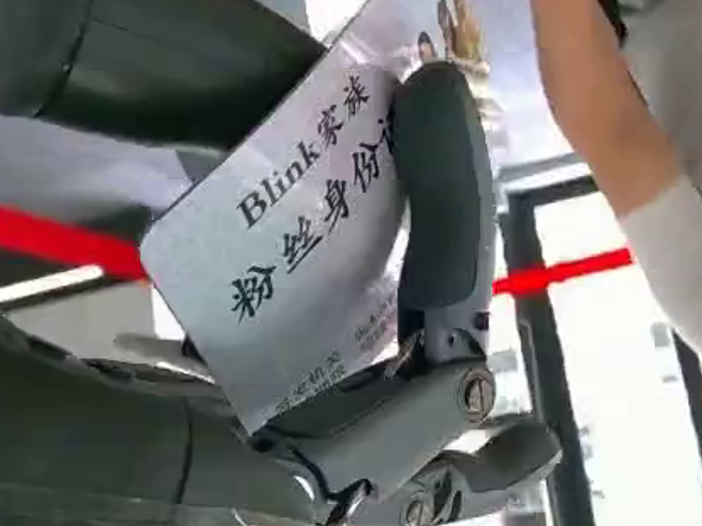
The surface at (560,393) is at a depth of 311 cm.
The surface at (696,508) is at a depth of 279 cm.
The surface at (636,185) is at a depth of 70 cm.
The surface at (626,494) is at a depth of 291 cm.
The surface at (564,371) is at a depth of 312 cm.
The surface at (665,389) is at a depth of 294 cm.
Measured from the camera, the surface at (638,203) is 72 cm away.
